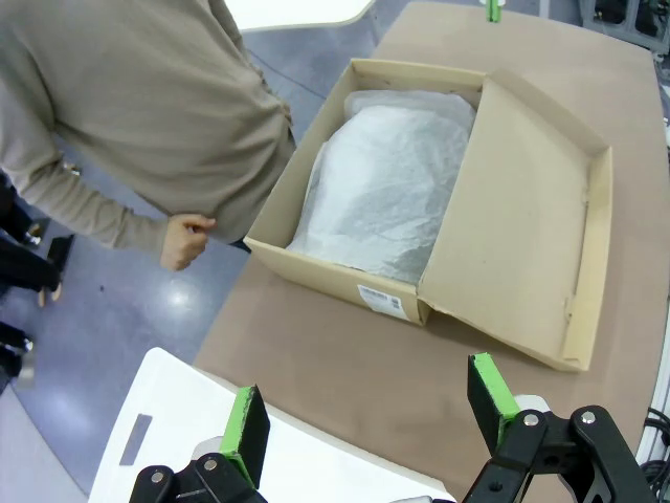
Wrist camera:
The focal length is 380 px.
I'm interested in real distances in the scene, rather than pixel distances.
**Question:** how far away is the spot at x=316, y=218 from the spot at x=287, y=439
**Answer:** That's roughly 11.0 in.

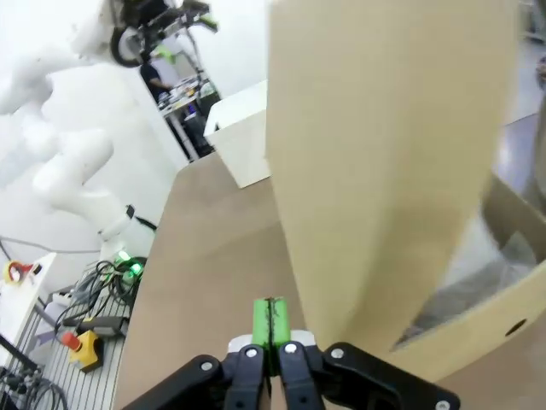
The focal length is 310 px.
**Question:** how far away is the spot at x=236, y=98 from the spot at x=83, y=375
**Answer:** That's roughly 31.9 in.

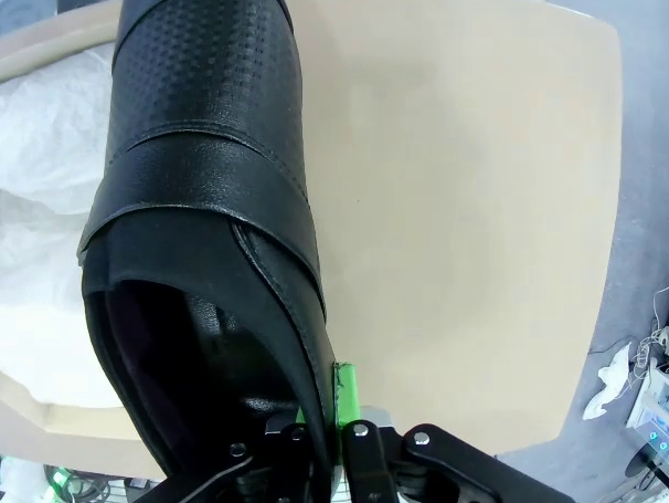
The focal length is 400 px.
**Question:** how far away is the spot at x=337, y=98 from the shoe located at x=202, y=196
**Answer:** That's roughly 11.7 in.

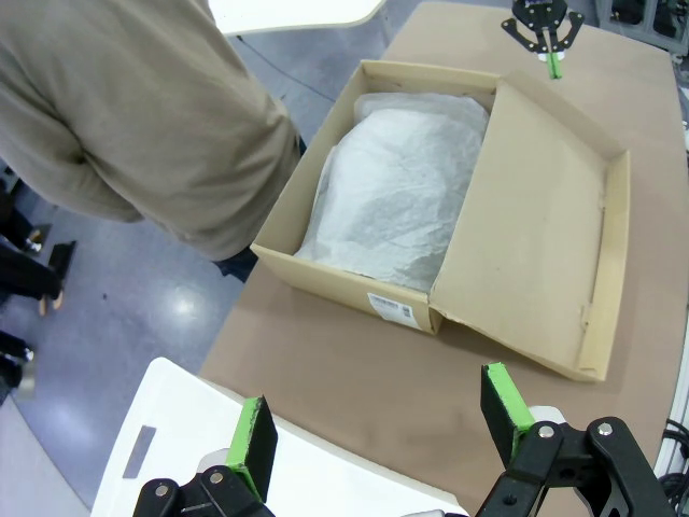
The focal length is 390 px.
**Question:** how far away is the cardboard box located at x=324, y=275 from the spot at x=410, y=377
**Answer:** That's roughly 6.3 in.

